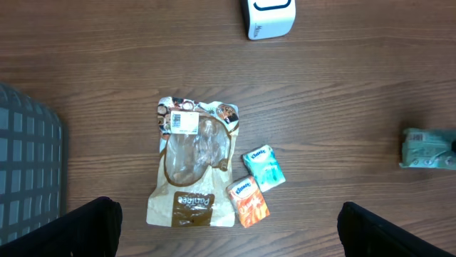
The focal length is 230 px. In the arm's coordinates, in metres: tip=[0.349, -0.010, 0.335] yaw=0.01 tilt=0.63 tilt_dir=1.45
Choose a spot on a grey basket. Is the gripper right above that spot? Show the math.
Grey basket: pixel (33, 142)
Going straight down, the gripper lands at: (211, 177)
Gap right in the image ≈ -0.245 m
Gap up in the image ≈ 0.048 m
Image right, in the arm's axes = (cos(yaw), sin(yaw)) = (cos(0.01), sin(0.01)) = (1.000, 0.010)
Image up, in the arm's axes = (-sin(yaw), cos(yaw)) = (-0.010, 1.000)
Move = gap right * image right + gap up * image up = -0.245 * (1.000, 0.010) + 0.048 * (-0.010, 1.000) = (-0.245, 0.046) m
New position = tip + move = (0.349, -0.010) + (-0.245, 0.046) = (0.104, 0.036) m
Distance to move = sqrt((-0.245)^2 + 0.046^2) = 0.249 m
Lined up (within 0.02 m)? 0.249 >= 0.02, so no
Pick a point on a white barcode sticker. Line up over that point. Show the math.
White barcode sticker: pixel (184, 118)
Going straight down, the gripper lands at: (211, 177)
Gap right in the image ≈ -0.051 m
Gap up in the image ≈ 0.102 m
Image right, in the arm's axes = (cos(yaw), sin(yaw)) = (cos(0.01), sin(0.01)) = (1.000, 0.010)
Image up, in the arm's axes = (-sin(yaw), cos(yaw)) = (-0.010, 1.000)
Move = gap right * image right + gap up * image up = -0.051 * (1.000, 0.010) + 0.102 * (-0.010, 1.000) = (-0.052, 0.101) m
New position = tip + move = (0.349, -0.010) + (-0.052, 0.101) = (0.297, 0.091) m
Distance to move = sqrt((-0.052)^2 + 0.101^2) = 0.114 m
Lined up before the move (within 0.02 m)? 0.114 >= 0.02, so no
